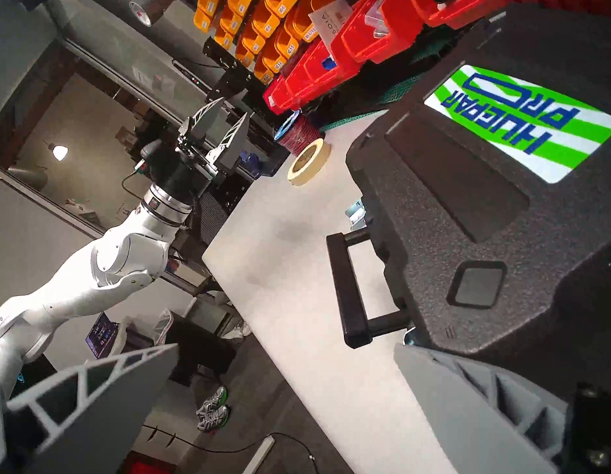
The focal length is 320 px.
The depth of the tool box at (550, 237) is 11.1 cm.
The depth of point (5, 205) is 187.3 cm.
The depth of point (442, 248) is 14.8 cm.
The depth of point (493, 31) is 22.7 cm.
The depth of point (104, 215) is 500.5 cm.
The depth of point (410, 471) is 19.3 cm.
